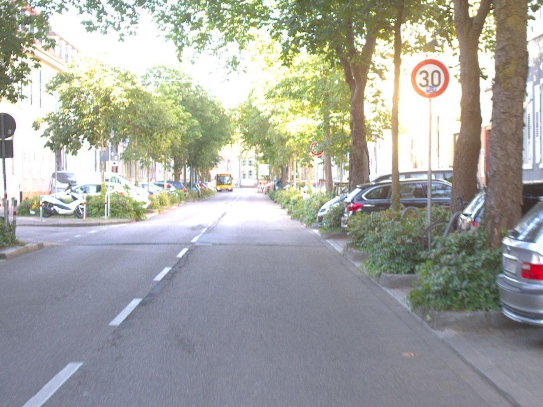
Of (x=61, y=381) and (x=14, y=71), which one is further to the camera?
(x=14, y=71)

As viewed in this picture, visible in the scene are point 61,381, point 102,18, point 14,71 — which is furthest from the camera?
point 102,18

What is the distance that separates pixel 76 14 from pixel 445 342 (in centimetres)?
1886

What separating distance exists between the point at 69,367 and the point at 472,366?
3493 mm

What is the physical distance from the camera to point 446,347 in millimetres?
13106

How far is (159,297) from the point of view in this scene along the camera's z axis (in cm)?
1763

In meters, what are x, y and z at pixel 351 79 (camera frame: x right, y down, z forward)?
(2.55, -3.95, 42.90)

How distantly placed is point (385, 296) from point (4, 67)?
41.2 ft

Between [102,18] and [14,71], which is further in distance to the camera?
[102,18]

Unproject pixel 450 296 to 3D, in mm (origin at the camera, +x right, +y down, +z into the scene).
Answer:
(1860, 963, 13963)

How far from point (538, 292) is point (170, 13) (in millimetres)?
21400

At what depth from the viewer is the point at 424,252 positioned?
19326 mm

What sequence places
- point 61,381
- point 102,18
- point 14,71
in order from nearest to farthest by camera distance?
1. point 61,381
2. point 14,71
3. point 102,18

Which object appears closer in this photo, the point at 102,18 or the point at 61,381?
the point at 61,381

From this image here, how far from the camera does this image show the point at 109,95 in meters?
53.5

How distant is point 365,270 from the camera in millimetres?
23814

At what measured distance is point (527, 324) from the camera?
11556 mm

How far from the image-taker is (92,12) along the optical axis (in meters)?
30.9

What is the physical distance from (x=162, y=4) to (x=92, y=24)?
194 cm

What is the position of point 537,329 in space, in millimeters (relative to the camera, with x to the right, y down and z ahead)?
(2252, 1057, 11345)

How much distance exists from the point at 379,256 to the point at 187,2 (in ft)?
49.9

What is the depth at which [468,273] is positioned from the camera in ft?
45.9

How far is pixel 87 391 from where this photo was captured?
988cm
